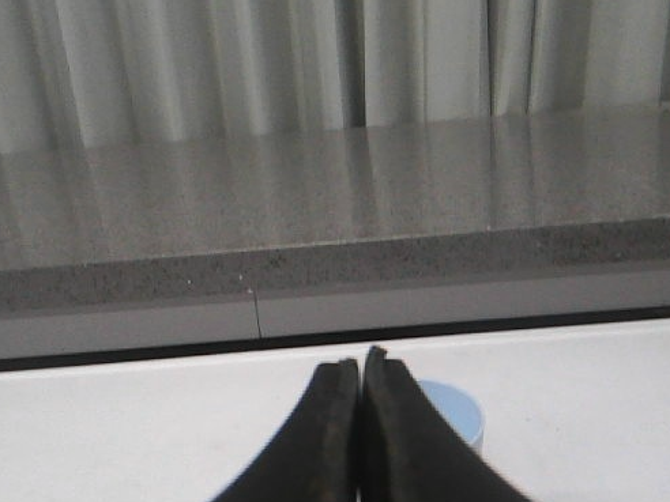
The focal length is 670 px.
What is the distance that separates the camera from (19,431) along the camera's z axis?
0.52m

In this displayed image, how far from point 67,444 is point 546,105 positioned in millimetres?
938

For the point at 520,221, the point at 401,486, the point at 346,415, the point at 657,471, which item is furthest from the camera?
the point at 520,221

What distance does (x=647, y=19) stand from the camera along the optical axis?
1.10 meters

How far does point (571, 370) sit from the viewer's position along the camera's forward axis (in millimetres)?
517

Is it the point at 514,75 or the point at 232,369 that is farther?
the point at 514,75

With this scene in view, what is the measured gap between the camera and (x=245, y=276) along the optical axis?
0.58 metres

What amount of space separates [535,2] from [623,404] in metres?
0.82

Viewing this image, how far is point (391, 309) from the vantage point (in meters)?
0.59

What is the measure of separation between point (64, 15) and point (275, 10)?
33.0 centimetres

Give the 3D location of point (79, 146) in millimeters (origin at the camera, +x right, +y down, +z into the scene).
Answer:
(-439, -181, 1174)

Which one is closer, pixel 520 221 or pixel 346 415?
pixel 346 415

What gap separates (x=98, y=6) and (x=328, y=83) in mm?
388

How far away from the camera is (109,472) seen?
455 mm

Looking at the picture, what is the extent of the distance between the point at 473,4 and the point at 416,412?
1.08 m

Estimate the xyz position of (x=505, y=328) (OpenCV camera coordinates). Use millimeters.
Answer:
(154, 70, 599)

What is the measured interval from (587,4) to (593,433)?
0.91 m

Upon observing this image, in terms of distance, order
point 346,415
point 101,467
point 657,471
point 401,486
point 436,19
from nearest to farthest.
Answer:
point 401,486 → point 346,415 → point 657,471 → point 101,467 → point 436,19

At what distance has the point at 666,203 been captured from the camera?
22.90 inches

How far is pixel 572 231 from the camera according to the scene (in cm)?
55.4

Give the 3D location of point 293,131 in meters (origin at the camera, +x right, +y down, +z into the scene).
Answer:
(-0.072, -0.208, 1.162)

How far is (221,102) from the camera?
1.17m

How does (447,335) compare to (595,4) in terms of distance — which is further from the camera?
(595,4)
